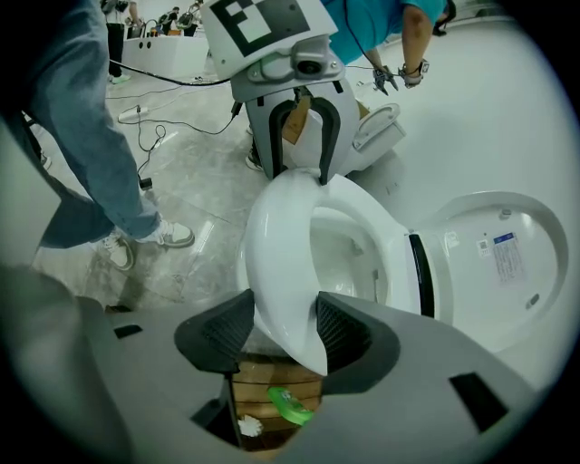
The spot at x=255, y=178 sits 0.823 m from the camera.
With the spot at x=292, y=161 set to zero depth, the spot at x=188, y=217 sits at -0.543 m.
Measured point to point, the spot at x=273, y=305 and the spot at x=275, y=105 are 0.177 m apart.
